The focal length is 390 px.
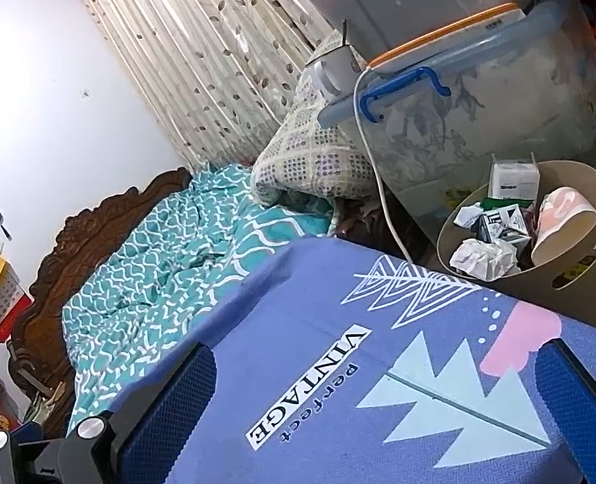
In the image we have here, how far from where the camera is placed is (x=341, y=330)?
42.9 cm

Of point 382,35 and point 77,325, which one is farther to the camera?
point 77,325

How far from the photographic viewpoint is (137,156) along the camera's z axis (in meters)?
2.52

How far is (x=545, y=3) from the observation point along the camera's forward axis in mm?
386

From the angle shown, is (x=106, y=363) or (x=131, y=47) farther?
(x=131, y=47)

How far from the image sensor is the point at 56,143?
2.22 m

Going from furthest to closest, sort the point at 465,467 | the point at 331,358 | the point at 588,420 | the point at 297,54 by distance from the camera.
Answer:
the point at 297,54
the point at 331,358
the point at 465,467
the point at 588,420

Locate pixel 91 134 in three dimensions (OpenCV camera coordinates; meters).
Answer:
(-1.450, -0.712, 2.349)

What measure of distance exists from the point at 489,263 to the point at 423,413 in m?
0.16

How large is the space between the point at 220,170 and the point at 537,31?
2.13 meters

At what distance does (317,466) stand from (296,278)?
401 millimetres

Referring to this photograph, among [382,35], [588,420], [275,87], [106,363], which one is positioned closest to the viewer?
[588,420]

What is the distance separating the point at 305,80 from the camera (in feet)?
3.31

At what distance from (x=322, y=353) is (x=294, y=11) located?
4.444ft

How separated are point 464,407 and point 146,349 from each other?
1007mm

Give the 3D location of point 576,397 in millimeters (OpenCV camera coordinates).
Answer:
(69, 41, 75)

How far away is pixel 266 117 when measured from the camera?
1.85m

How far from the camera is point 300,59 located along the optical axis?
1480 mm

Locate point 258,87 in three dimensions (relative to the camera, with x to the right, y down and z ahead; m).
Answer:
(-0.211, -0.725, 1.755)

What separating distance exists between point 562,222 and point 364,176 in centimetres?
48.9

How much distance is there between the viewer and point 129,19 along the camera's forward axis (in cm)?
204.7

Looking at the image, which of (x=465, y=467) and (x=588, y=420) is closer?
(x=588, y=420)

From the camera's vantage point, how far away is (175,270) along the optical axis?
1.49m
